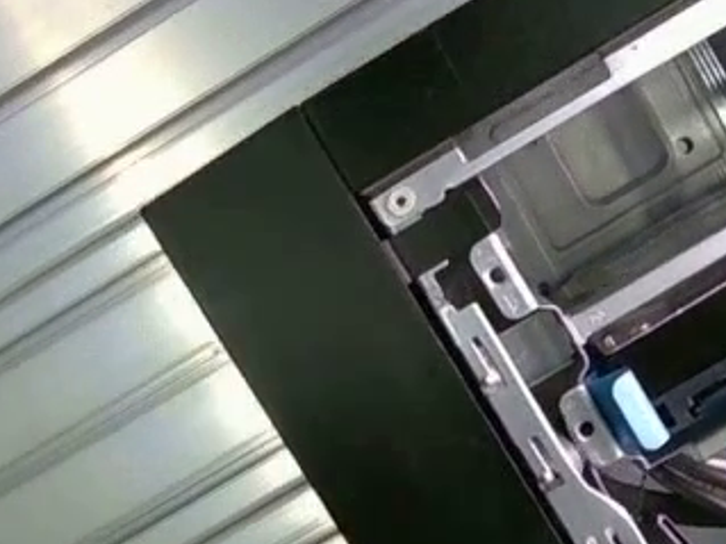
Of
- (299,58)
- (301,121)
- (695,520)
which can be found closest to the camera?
(301,121)

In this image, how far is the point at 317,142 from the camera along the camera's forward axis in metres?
0.165

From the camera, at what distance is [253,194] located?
16.7cm

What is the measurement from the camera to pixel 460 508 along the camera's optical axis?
0.166 meters

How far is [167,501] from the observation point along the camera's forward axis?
1.162ft

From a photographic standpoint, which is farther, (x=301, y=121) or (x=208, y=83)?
(x=208, y=83)

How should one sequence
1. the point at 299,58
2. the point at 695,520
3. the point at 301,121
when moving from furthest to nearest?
the point at 299,58, the point at 695,520, the point at 301,121

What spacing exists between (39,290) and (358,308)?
226mm

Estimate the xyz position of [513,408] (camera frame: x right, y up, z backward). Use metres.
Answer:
(0.029, -0.026, -0.168)

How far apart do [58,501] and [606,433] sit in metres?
0.254

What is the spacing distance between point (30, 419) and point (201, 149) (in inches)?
4.87

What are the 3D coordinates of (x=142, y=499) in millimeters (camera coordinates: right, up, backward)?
(-85, -88, -355)

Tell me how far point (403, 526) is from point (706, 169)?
212mm

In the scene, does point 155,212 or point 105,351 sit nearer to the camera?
point 155,212

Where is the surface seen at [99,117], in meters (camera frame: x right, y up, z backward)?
(-0.097, 0.057, -0.351)

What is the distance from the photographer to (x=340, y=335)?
16.7 cm

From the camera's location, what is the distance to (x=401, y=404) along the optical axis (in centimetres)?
16.6

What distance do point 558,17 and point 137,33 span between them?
226mm

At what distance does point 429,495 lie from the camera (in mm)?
166

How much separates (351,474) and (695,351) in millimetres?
74

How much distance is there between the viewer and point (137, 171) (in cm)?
35.1

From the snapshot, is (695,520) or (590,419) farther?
(695,520)

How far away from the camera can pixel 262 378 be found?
0.555 feet
